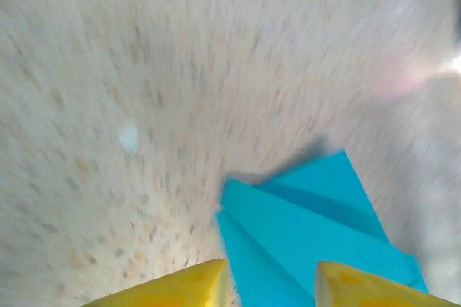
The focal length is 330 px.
Operator: Relative to the gripper, is the layered folds at (309, 226) on the left? (yes/no)
Robot: no
